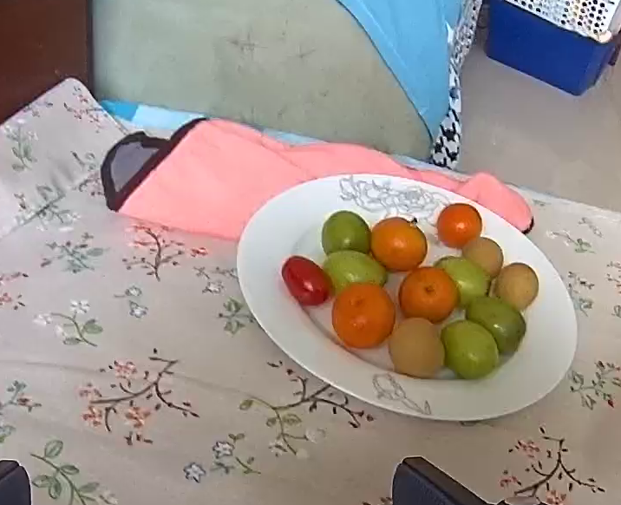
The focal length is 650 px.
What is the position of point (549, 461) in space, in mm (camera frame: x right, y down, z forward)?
(123, 100, 298)

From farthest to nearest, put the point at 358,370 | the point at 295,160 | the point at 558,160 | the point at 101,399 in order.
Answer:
1. the point at 558,160
2. the point at 295,160
3. the point at 358,370
4. the point at 101,399

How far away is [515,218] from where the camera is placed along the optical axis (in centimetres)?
46.1

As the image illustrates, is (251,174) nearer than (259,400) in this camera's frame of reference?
No

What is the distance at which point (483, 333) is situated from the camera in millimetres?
326

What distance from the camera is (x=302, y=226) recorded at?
404mm

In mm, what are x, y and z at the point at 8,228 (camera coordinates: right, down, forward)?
(-197, -18, 393)

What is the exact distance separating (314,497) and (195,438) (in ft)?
0.200

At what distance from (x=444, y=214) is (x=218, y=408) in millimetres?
199

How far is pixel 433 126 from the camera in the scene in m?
0.557

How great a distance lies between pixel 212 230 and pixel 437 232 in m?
0.146

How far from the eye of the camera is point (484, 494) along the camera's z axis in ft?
0.916

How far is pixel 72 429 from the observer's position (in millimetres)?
273

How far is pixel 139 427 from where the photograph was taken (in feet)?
0.928

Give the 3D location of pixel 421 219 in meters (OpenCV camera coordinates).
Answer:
(0.075, -0.023, 0.437)

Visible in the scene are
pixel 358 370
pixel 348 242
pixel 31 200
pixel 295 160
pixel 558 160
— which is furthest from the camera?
pixel 558 160

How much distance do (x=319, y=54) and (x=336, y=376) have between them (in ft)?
1.030

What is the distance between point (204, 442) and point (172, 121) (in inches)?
13.46

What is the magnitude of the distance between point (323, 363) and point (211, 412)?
0.194 feet

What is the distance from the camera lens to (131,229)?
1.334ft

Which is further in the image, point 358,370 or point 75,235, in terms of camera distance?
point 75,235

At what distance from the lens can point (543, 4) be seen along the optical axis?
1.696 meters

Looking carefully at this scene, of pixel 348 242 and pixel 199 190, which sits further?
pixel 199 190
